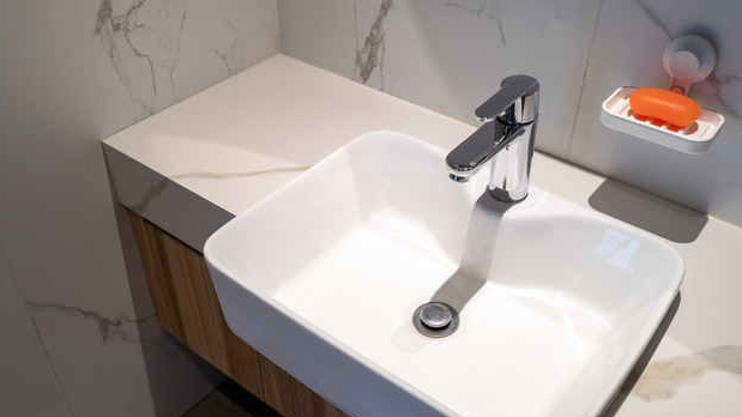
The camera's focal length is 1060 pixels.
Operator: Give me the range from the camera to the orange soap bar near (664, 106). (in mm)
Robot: about 1090 mm
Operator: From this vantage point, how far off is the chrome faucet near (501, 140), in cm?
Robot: about 109.4 cm
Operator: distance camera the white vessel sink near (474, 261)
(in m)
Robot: about 1.221 m
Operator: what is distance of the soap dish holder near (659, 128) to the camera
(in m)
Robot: about 1.087 m
